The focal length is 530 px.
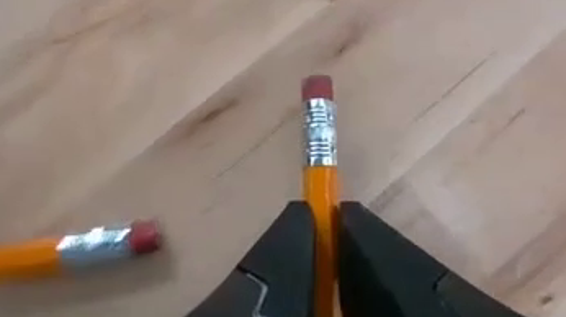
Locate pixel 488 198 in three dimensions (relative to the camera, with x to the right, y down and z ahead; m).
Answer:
(0.048, 0.009, 0.123)

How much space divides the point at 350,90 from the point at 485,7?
0.042 metres

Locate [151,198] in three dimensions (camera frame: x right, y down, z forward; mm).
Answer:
(-30, 9, 123)

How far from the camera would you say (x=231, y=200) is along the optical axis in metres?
0.123

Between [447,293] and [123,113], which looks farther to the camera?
[123,113]

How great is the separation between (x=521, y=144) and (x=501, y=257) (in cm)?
2.7

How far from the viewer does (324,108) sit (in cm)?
11.9

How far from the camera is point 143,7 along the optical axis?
13.4 cm

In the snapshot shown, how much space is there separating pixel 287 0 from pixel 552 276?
9.1 cm

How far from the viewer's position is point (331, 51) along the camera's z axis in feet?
0.429

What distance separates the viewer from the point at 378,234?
88mm

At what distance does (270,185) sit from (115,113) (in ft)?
0.136

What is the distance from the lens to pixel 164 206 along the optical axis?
4.84 inches

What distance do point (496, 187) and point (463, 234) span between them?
0.014 meters

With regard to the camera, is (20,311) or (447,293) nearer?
(447,293)

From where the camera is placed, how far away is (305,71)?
130mm

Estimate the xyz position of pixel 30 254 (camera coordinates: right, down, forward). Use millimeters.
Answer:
(-55, 21, 116)

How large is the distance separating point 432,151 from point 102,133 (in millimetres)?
79

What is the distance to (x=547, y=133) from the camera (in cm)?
12.6

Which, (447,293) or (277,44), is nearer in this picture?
(447,293)

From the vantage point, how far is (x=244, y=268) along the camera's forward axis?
7.5 cm
